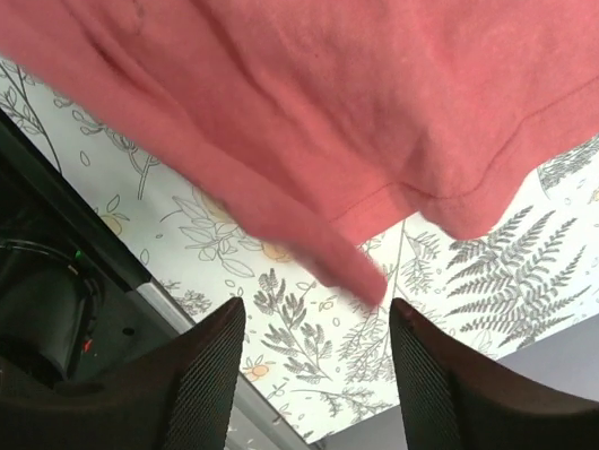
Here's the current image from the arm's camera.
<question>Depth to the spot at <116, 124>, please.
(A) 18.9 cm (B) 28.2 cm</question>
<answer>A</answer>
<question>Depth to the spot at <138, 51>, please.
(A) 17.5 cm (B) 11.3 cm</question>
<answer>A</answer>
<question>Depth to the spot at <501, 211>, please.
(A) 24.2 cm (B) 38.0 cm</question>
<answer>A</answer>
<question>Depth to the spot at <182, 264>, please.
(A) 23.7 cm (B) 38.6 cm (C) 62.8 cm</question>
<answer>A</answer>
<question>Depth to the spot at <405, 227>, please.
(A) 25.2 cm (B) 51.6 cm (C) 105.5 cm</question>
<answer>A</answer>
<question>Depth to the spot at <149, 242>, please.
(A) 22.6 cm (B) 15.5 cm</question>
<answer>A</answer>
